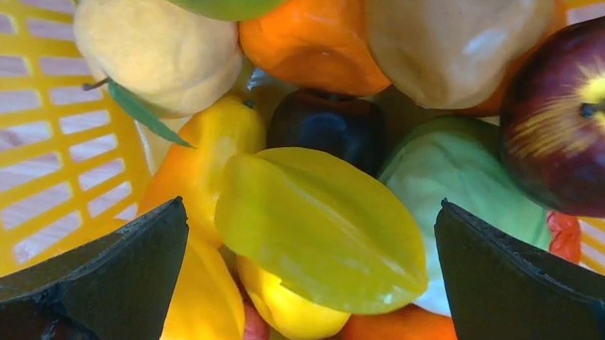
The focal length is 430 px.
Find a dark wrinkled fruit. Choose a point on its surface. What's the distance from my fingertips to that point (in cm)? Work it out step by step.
Where the fingertips would meet: pixel (311, 209), depth ≈ 14.9 cm
Dark wrinkled fruit: pixel (334, 124), depth ≈ 20.7 cm
Ahead = object depth - fingertip depth = 20.7 - 14.9 = 5.8 cm
Right of the fingertips ≈ 1.1 cm
Down from the fingertips ≈ -3.4 cm
Distance = sqrt(ahead^2 + right^2 + down^2) = sqrt(5.8^2 + 1.1^2 + (-3.4)^2) = 6.8 cm
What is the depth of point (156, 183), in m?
0.218
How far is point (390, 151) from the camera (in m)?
0.225
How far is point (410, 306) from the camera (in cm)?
23.3
